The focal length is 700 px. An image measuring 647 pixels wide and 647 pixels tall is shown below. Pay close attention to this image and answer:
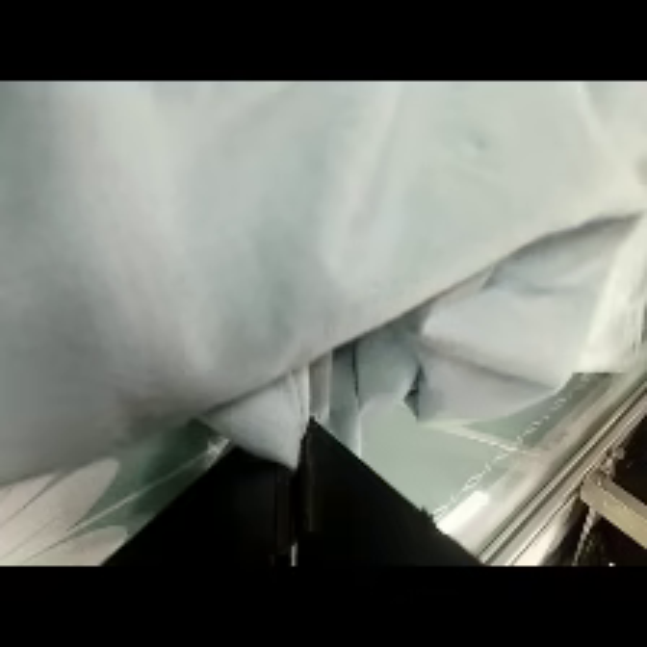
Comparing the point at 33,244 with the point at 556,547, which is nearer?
the point at 33,244

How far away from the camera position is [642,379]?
0.569 meters

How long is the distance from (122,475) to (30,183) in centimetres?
7.7

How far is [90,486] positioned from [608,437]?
46.2 cm

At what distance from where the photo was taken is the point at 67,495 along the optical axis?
0.159 metres

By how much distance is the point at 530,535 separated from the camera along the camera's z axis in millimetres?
478

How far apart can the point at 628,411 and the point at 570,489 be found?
0.095m

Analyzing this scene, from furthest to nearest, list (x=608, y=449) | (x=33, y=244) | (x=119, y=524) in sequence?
(x=608, y=449) > (x=119, y=524) > (x=33, y=244)

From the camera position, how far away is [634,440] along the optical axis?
55.2 centimetres

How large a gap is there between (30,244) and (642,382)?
558 millimetres

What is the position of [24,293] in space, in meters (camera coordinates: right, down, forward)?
(-0.050, -0.008, 0.126)

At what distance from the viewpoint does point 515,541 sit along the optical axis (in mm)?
459

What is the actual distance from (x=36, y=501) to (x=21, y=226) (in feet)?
0.212

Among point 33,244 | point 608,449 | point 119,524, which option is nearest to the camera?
point 33,244

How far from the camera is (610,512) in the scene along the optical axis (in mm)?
505

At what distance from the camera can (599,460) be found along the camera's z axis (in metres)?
0.520

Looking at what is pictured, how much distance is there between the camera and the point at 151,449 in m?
0.173

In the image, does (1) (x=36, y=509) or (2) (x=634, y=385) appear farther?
(2) (x=634, y=385)

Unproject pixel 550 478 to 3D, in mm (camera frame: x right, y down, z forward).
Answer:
(170, 98, 473)

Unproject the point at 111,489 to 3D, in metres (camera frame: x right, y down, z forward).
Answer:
(-0.046, 0.038, 0.168)

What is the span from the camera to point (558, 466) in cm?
48.0
